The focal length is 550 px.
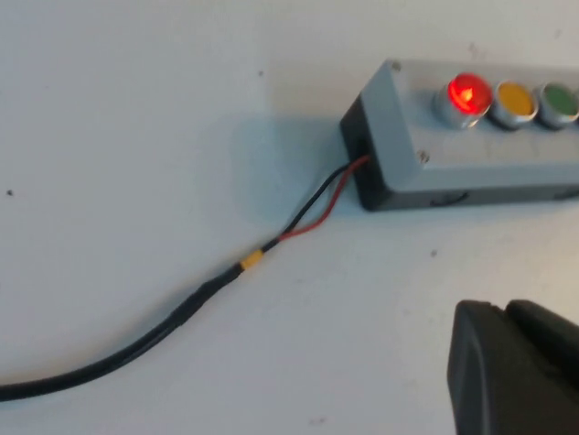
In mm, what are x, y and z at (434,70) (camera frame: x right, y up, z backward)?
(85, 87, -329)

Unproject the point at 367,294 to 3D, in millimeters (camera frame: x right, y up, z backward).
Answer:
(48, -47, -341)

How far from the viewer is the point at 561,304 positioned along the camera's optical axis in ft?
1.220

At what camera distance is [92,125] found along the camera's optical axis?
34.0 centimetres

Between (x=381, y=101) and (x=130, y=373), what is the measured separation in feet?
0.678

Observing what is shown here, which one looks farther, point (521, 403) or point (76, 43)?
point (76, 43)

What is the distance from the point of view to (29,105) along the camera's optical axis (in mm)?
335

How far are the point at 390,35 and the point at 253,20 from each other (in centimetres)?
10.7

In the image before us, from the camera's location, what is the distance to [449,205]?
37.0cm

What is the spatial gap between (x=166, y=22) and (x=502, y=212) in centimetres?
26.6

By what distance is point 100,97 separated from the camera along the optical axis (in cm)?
34.9

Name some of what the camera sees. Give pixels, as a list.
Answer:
- yellow band [252, 261]
- black cable [136, 349]

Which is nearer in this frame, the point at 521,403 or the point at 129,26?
the point at 521,403

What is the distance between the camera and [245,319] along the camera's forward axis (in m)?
0.317

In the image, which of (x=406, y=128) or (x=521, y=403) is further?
(x=406, y=128)

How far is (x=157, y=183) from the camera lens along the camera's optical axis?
0.336 m

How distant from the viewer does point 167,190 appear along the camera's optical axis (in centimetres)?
33.6

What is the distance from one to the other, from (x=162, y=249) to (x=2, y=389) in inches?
4.13
